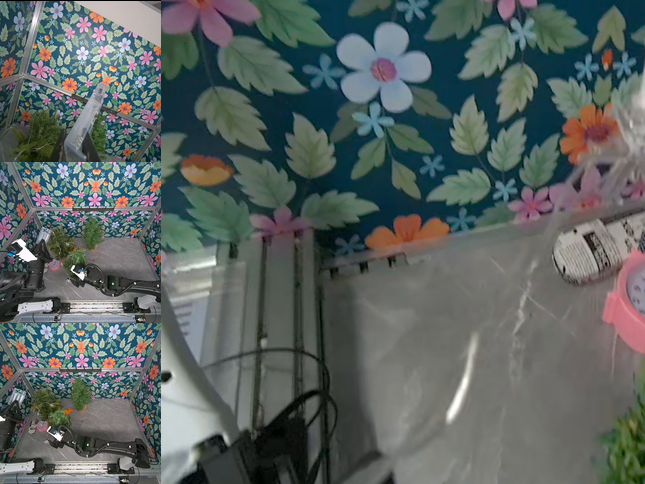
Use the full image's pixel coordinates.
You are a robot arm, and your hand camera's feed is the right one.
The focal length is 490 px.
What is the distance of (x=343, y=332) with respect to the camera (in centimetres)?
54.1

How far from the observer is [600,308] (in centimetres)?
51.2

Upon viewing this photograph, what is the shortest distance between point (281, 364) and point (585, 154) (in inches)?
15.67

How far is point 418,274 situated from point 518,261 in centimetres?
11.2

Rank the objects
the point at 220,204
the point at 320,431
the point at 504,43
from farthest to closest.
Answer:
the point at 220,204 → the point at 504,43 → the point at 320,431

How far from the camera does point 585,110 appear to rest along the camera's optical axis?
573 millimetres

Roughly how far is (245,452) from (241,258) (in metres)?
0.341

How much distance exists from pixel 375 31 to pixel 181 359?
0.319m

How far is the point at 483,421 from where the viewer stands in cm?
45.2

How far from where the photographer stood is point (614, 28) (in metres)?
0.509

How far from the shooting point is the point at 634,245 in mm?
523

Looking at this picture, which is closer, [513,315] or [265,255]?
[513,315]

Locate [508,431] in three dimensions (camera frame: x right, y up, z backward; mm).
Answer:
(94, -155, -442)

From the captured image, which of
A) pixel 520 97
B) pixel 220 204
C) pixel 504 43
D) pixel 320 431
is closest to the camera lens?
pixel 320 431

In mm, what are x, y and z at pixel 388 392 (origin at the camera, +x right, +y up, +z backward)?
(-5, -125, -488)

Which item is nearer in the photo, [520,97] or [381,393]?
[381,393]

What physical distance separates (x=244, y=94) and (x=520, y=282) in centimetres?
31.6

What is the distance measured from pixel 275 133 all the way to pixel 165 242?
157 millimetres

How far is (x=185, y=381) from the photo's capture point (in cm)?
29.5

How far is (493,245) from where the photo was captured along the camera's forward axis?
0.595 m

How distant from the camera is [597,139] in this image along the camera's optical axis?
603 millimetres

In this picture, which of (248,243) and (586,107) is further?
(248,243)

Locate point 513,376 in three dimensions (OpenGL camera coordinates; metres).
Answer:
(0.105, -0.121, -0.476)
